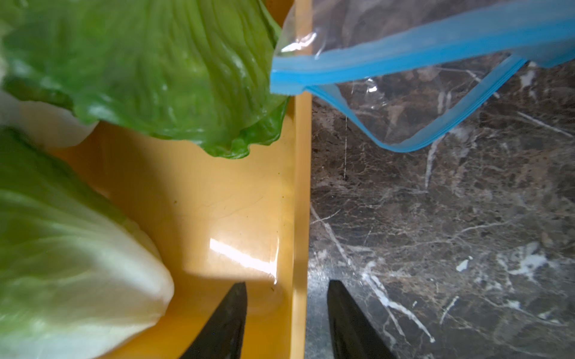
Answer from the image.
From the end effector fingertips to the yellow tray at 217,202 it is 112 mm.
